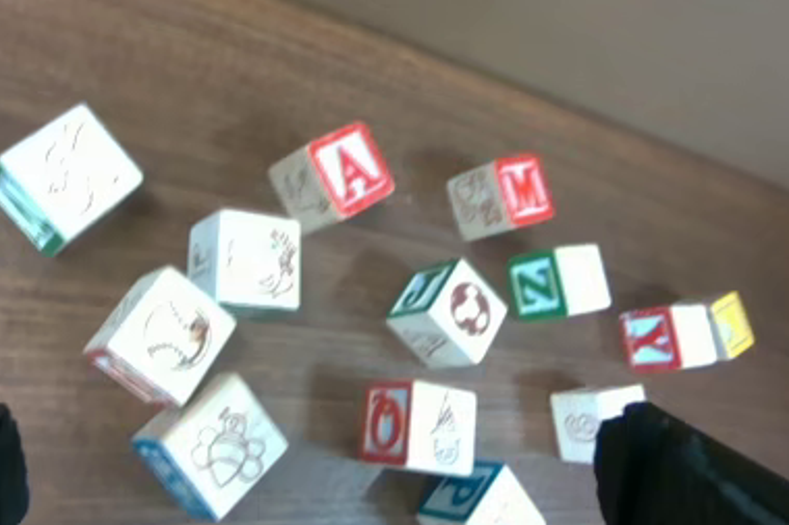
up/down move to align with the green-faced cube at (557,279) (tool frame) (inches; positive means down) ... 3.5
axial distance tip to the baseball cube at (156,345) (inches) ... 3.4
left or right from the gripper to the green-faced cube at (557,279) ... right
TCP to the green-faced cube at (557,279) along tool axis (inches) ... 7.1
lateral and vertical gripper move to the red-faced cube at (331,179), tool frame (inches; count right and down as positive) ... 0.2, 1.1
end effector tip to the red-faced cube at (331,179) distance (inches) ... 6.0
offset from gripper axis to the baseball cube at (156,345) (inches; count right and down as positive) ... -1.9, 2.0
